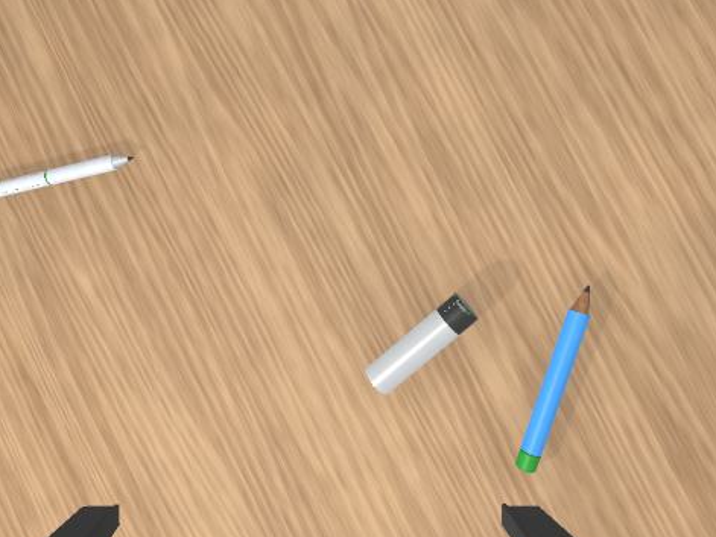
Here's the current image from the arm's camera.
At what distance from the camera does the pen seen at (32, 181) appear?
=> 38.7 cm
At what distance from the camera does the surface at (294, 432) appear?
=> 37.3 cm
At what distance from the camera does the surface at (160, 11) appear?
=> 37.4 cm
